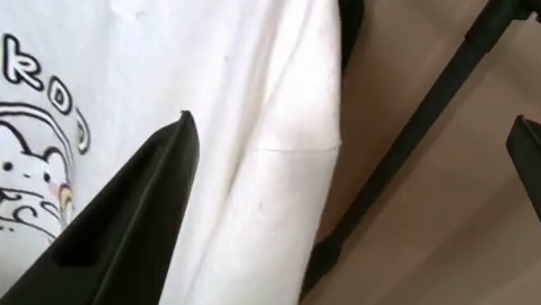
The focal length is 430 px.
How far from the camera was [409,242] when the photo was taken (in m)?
0.814

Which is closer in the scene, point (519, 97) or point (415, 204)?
point (519, 97)

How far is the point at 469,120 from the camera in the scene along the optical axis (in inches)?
24.81

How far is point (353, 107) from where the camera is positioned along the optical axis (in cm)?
81.0

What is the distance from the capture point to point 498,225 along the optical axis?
25.59 inches

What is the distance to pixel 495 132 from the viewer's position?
60.4 cm

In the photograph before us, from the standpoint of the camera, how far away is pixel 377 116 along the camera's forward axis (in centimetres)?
77.7

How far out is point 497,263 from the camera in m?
0.672

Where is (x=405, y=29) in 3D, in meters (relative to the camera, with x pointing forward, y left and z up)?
(0.671, -0.222, 0.202)

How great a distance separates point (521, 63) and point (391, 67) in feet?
0.725

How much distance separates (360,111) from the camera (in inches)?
31.67

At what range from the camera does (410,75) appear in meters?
0.693

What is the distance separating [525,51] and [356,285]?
643 mm

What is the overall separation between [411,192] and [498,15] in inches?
20.28

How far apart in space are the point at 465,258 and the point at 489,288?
0.209ft

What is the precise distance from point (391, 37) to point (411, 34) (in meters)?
0.039

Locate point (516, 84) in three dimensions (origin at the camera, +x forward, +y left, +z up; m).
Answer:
(0.557, -0.349, 0.096)

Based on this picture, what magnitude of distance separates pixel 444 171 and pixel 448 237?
12.9 centimetres

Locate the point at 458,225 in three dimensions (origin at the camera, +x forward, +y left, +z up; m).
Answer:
(0.711, -0.334, -0.130)
